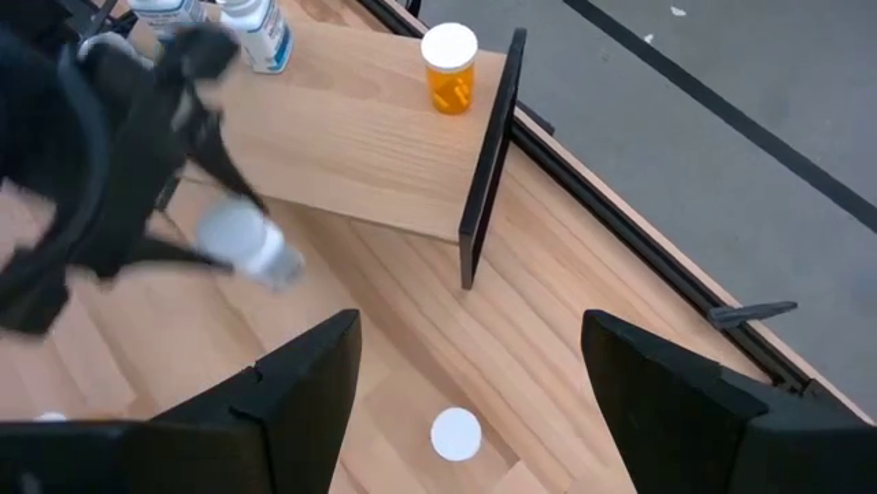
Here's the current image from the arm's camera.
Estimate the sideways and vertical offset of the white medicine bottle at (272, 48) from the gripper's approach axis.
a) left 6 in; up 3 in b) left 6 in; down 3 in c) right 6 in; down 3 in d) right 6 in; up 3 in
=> a) left 6 in; up 3 in
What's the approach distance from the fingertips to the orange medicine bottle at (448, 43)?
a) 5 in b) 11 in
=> b) 11 in
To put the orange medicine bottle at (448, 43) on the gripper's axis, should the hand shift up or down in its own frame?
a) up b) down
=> a) up
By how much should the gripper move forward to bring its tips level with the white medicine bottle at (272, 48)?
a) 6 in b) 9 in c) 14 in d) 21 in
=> c) 14 in
